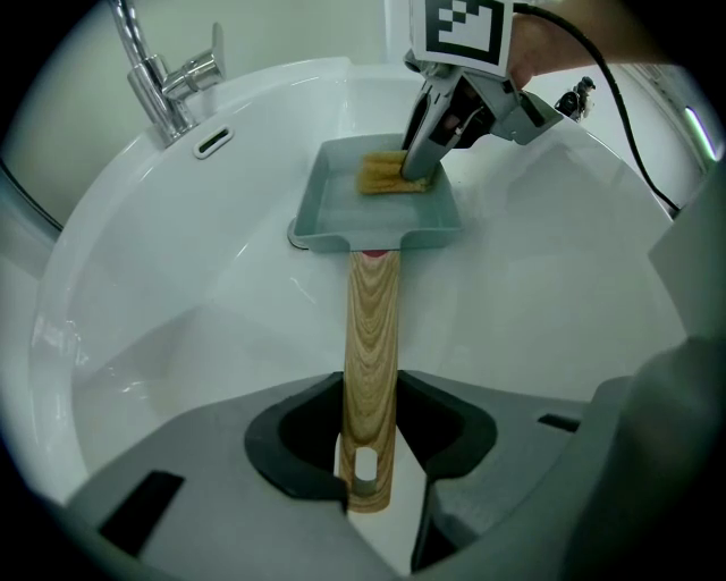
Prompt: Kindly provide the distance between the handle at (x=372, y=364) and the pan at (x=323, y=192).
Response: ~217 millimeters.

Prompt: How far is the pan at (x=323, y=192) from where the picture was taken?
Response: ~209 millimeters.

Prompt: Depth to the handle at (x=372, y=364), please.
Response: ~92 millimeters.

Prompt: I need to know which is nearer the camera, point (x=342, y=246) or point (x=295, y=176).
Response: Point (x=342, y=246).

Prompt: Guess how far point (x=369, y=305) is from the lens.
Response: ~112 millimeters.

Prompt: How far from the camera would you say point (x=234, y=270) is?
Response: ~171 millimeters.

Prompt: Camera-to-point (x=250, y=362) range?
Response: ~132 millimeters.

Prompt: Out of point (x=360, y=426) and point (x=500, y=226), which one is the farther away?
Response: Point (x=500, y=226).

